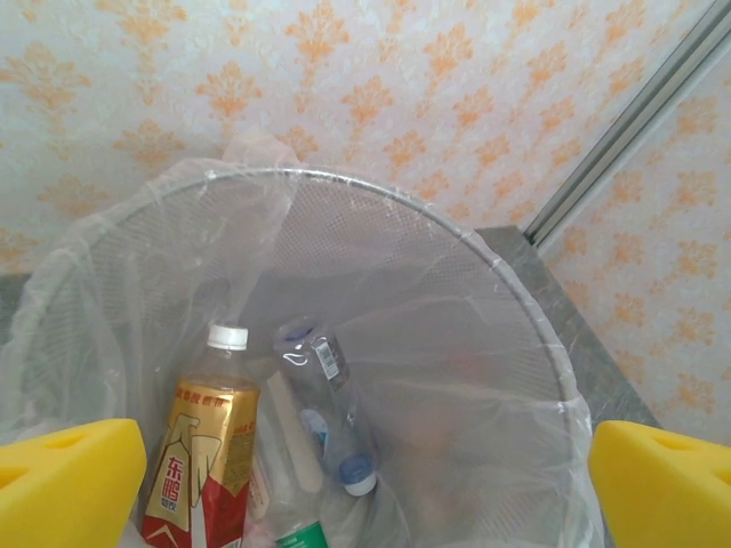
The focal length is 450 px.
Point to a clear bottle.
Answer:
(326, 394)

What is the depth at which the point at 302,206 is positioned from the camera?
11.53 inches

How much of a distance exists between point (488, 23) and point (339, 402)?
0.40 metres

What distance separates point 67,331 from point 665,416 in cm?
76.3

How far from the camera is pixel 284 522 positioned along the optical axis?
14.50 inches

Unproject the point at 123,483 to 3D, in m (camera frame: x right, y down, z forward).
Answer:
(-0.045, 0.040, 0.085)

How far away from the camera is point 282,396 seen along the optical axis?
400 millimetres

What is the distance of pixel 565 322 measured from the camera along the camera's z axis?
682 millimetres

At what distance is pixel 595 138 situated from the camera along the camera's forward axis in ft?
2.21

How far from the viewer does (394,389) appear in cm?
36.8

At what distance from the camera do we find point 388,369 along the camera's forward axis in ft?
1.20

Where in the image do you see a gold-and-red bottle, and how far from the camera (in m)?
(205, 457), 0.325 m

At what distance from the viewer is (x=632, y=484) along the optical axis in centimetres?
8.3

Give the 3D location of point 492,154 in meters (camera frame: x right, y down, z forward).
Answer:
(0.183, -0.166, 0.617)

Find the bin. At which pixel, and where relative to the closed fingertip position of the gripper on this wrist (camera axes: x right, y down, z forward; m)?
[457, 228], offset (0.063, -0.065, 0.200)

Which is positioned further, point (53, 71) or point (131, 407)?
point (53, 71)

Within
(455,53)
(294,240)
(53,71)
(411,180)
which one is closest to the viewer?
(294,240)

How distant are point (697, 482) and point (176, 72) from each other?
0.42m

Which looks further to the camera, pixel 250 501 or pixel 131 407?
pixel 250 501

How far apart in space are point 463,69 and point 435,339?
31.9 centimetres
